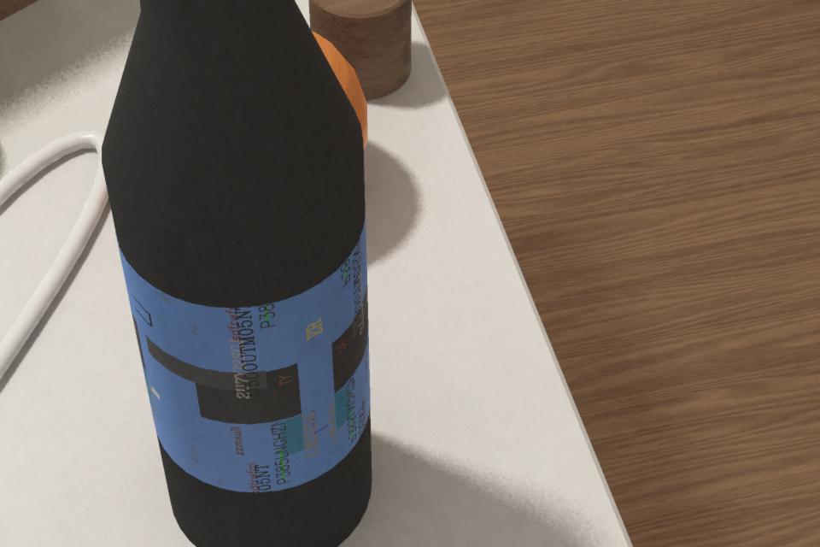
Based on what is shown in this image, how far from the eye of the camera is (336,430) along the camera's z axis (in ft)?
1.310

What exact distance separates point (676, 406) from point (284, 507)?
4.109 ft

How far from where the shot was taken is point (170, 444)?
40.5 centimetres

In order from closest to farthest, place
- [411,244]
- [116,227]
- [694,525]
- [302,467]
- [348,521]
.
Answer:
[116,227] → [302,467] → [348,521] → [411,244] → [694,525]

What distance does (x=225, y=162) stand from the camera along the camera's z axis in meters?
0.323

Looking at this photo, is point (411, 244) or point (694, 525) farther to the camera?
point (694, 525)

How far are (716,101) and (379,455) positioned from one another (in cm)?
155.9

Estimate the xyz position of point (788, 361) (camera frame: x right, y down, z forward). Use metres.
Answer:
(0.412, 0.096, 1.661)

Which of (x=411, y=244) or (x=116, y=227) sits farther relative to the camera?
(x=411, y=244)

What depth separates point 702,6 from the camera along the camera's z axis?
6.795 feet

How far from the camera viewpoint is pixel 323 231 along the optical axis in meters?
0.342

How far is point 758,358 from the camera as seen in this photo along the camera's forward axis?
1.664 metres

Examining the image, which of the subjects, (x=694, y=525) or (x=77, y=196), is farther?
(x=694, y=525)

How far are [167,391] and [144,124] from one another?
85 millimetres

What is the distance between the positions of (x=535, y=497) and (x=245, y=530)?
0.290 ft

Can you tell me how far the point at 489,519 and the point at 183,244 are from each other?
15.4 cm

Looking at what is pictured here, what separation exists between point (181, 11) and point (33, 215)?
0.789 ft

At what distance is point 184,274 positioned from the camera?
0.342 m

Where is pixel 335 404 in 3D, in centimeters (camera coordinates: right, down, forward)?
(-1.9, 3.4, 39.1)

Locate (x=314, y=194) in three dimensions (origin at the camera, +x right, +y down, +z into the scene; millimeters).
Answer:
(-21, -17, 334)

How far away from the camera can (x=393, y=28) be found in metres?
0.546

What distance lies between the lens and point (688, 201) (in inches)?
71.81

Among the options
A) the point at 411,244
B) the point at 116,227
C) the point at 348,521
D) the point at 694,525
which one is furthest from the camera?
the point at 694,525
